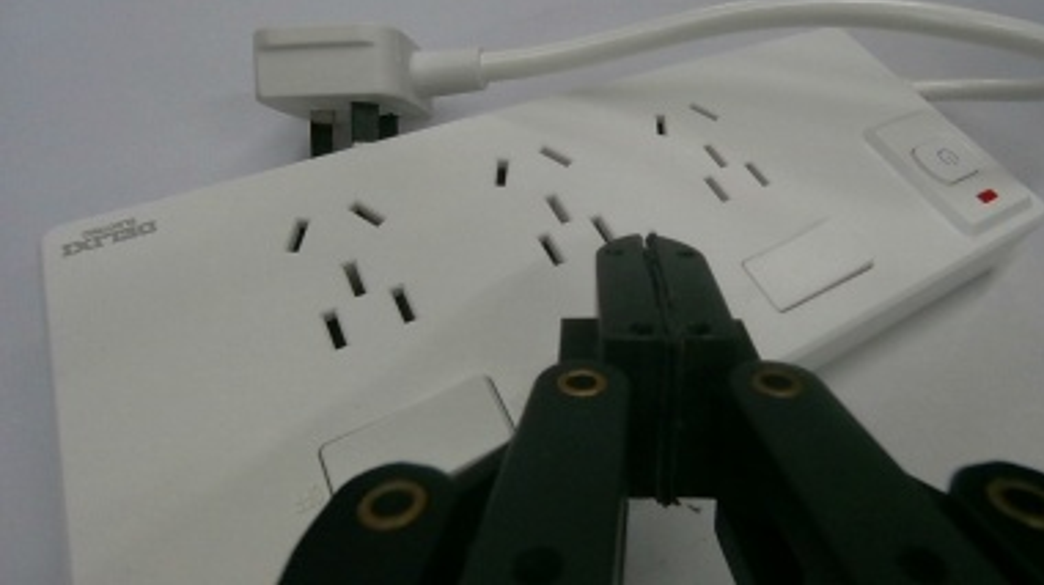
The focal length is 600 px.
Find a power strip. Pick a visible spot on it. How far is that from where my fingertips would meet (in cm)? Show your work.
Where the fingertips would meet: at (633, 295), depth: about 11.4 cm
Power strip: at (276, 303), depth: about 10.8 cm
Ahead = object depth - fingertip depth = 10.8 - 11.4 = -0.6 cm
Right of the fingertips: about -6.5 cm
Down from the fingertips: about 0.1 cm
Straight-line distance = sqrt(ahead^2 + right^2 + down^2) = sqrt((-0.6)^2 + (-6.5)^2 + 0.1^2) = 6.5 cm
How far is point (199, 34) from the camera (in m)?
0.18
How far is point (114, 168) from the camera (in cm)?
15.0
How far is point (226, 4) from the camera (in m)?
0.19
